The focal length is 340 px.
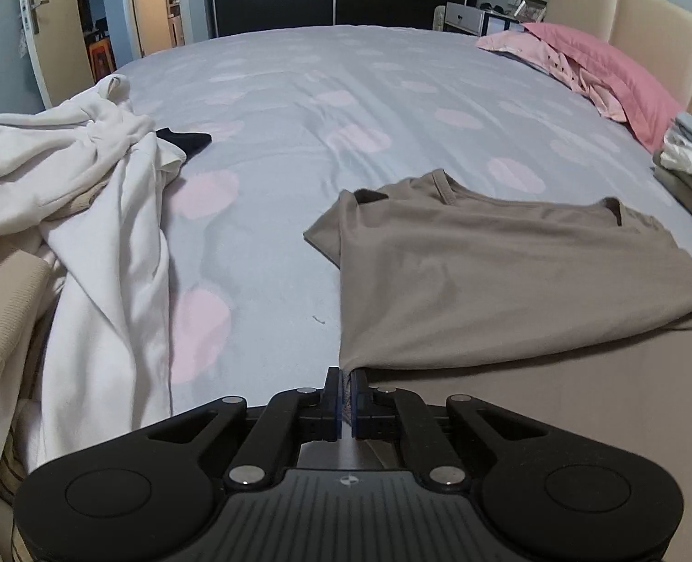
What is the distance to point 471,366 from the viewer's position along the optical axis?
6.70 inches

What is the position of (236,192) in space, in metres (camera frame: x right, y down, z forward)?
(-0.098, -0.080, 0.289)

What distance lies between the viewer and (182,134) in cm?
35.5

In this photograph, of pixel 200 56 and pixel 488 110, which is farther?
pixel 200 56

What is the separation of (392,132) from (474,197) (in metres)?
0.151

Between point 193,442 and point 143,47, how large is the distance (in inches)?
147.80

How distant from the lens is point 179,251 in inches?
9.48

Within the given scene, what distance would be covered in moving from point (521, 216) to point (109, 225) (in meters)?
0.307

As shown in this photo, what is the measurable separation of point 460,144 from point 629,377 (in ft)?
1.010

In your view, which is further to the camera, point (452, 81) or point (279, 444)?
point (452, 81)

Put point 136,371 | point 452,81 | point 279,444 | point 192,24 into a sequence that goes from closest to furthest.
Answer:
point 279,444 → point 136,371 → point 452,81 → point 192,24

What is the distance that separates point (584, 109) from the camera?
1.985ft

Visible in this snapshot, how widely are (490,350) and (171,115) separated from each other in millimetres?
540

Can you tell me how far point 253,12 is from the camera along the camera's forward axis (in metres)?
1.582

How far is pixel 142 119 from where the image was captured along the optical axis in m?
0.239

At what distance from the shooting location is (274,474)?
6.0 cm

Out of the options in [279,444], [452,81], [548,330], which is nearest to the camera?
[279,444]

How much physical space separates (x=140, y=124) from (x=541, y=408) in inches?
14.39

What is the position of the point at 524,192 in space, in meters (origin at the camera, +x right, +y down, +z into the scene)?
(0.184, -0.093, 0.310)

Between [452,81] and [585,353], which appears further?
[452,81]

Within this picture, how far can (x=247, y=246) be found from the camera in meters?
0.244

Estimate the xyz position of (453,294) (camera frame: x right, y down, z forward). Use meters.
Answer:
(0.064, 0.008, 0.197)

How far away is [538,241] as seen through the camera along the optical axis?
0.785ft
